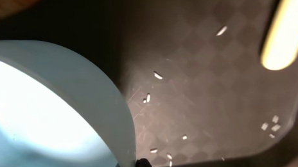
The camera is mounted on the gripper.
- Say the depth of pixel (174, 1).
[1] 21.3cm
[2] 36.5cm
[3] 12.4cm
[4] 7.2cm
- [3] 12.4cm
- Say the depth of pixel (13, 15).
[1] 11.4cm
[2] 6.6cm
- [1] 11.4cm
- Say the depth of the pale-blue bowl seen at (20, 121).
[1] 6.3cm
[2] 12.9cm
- [2] 12.9cm
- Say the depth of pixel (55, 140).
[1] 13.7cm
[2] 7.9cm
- [1] 13.7cm
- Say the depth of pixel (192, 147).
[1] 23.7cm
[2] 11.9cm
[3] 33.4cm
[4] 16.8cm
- [4] 16.8cm
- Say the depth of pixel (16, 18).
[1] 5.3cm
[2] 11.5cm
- [2] 11.5cm
